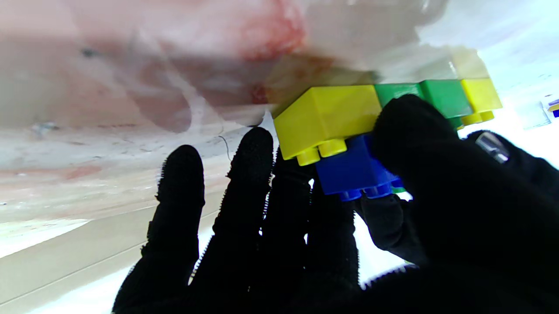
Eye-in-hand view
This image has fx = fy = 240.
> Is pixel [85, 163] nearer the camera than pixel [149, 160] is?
Yes.
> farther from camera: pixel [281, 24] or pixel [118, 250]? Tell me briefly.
When pixel [281, 24] and pixel [118, 250] are compared by camera distance, the farther is pixel [118, 250].
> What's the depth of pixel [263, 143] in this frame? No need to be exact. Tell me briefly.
The range from the camera to pixel [263, 143] is 11 cm.
